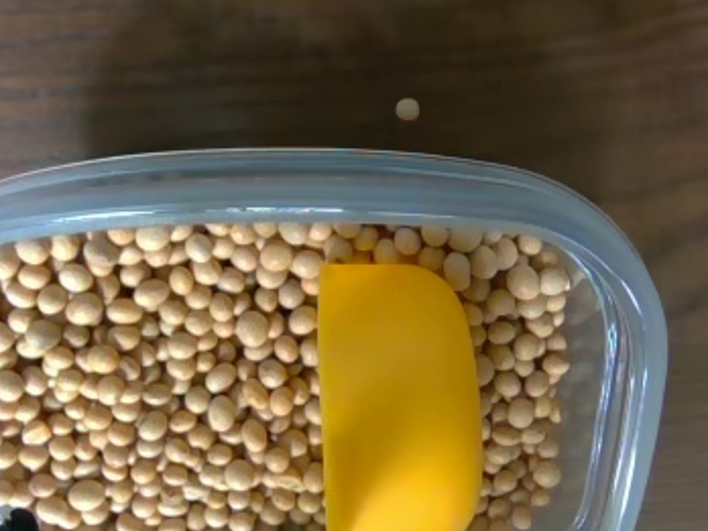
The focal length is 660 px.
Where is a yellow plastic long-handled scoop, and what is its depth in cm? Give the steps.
Pixel: (397, 365)
Endpoints: (326, 476), (480, 469)
Apparent size = sqrt((480 - 326)^2 + (476 - 469)^2) = 154 px
Physical size: about 3.3 cm
Distance = focal length * physical size / apparent size = 660 * 3.3 / 154 = 14.1 cm
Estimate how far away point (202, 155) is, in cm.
12.3
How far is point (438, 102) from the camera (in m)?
0.179
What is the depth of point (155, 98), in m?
0.179
